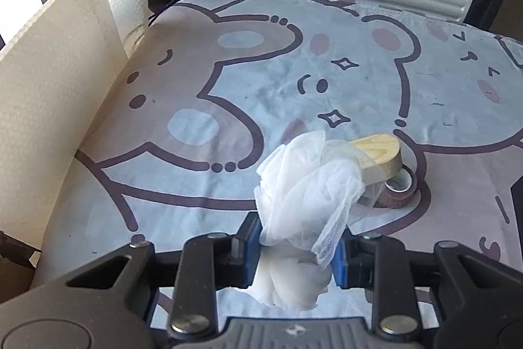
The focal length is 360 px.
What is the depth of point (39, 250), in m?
0.304
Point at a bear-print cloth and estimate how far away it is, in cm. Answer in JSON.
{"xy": [228, 76], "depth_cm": 44.4}
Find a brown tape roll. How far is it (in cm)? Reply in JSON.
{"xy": [399, 189], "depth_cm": 33.1}
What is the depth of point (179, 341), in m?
0.057
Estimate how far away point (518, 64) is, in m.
0.511
